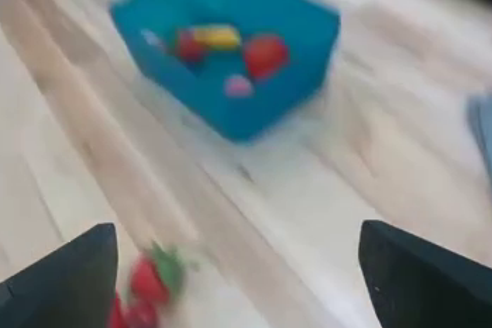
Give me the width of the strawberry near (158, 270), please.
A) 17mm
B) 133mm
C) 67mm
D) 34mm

D

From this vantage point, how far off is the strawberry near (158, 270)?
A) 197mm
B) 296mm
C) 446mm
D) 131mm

B

